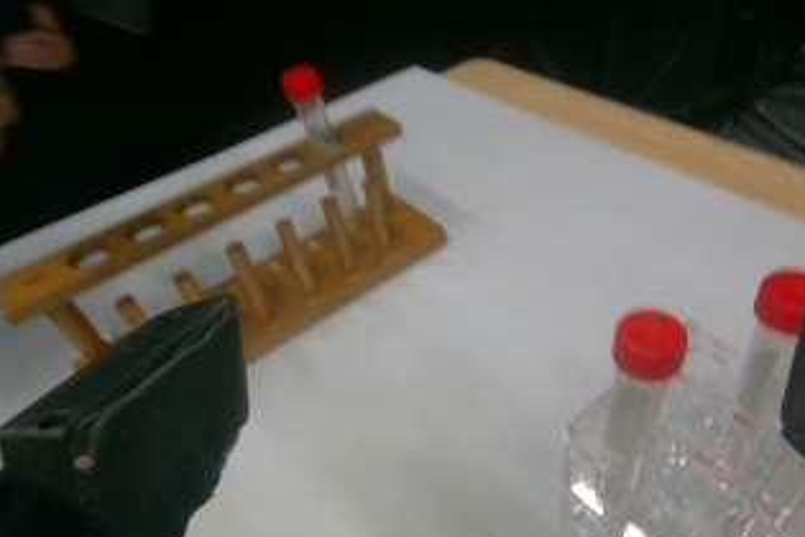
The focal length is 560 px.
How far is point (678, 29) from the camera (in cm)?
137.5
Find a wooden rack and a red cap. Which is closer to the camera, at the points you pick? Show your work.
Wooden rack: at (290, 287), depth ≈ 36.1 cm
Red cap: at (650, 333), depth ≈ 16.3 cm
Comparison: 16.3 < 36.1
Closer to the camera: red cap
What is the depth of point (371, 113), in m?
0.377
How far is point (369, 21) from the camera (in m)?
1.300
